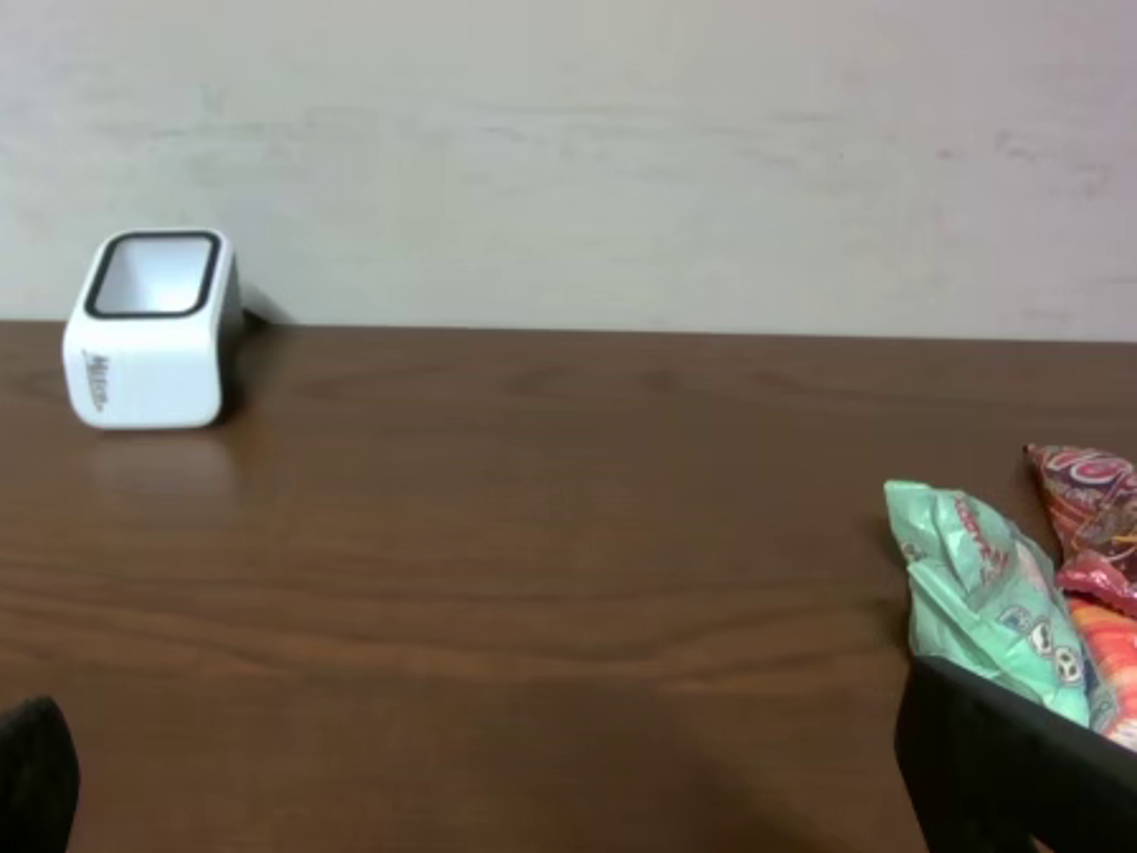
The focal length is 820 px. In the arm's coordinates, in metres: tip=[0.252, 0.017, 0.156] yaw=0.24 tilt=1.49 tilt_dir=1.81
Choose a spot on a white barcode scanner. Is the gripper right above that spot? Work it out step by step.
White barcode scanner: pixel (155, 325)
Where the gripper would land: below the picture
Offset right in the picture: about -0.171 m
Offset up in the picture: about 0.363 m
Picture right, in the arm's axes = (cos(yaw), sin(yaw)) = (cos(0.24), sin(0.24)) = (0.971, 0.238)
Picture up, in the arm's axes = (-sin(yaw), cos(yaw)) = (-0.238, 0.971)
Move = offset right * picture right + offset up * picture up = -0.171 * (0.971, 0.238) + 0.363 * (-0.238, 0.971) = (-0.252, 0.312) m
New position = tip + move = (0.252, 0.017) + (-0.252, 0.312) = (0.000, 0.329) m
Length of the move = sqrt((-0.252)^2 + 0.312^2) = 0.401 m
Lined up (within 0.02 m)? 0.401 >= 0.02, so no
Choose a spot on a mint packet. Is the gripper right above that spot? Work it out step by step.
Mint packet: pixel (988, 608)
Where the gripper would land: below the picture
Offset right in the picture: about 0.189 m
Offset up in the picture: about 0.163 m
Picture right, in the arm's axes = (cos(yaw), sin(yaw)) = (cos(0.24), sin(0.24)) = (0.971, 0.238)
Picture up, in the arm's axes = (-sin(yaw), cos(yaw)) = (-0.238, 0.971)
Move = offset right * picture right + offset up * picture up = 0.189 * (0.971, 0.238) + 0.163 * (-0.238, 0.971) = (0.145, 0.203) m
New position = tip + move = (0.252, 0.017) + (0.145, 0.203) = (0.397, 0.220) m
Length of the move = sqrt(0.145^2 + 0.203^2) = 0.249 m
Lined up (within 0.02 m)? 0.249 >= 0.02, so no
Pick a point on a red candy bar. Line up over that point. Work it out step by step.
Red candy bar: pixel (1123, 570)
Where the gripper would land: below the picture
Offset right in the picture: about 0.259 m
Offset up in the picture: about 0.191 m
Picture right, in the arm's axes = (cos(yaw), sin(yaw)) = (cos(0.24), sin(0.24)) = (0.971, 0.238)
Picture up, in the arm's axes = (-sin(yaw), cos(yaw)) = (-0.238, 0.971)
Move = offset right * picture right + offset up * picture up = 0.259 * (0.971, 0.238) + 0.191 * (-0.238, 0.971) = (0.206, 0.247) m
New position = tip + move = (0.252, 0.017) + (0.206, 0.247) = (0.458, 0.264) m
Length of the move = sqrt(0.206^2 + 0.247^2) = 0.322 m
Lined up already (within 0.02 m)? 0.322 >= 0.02, so no
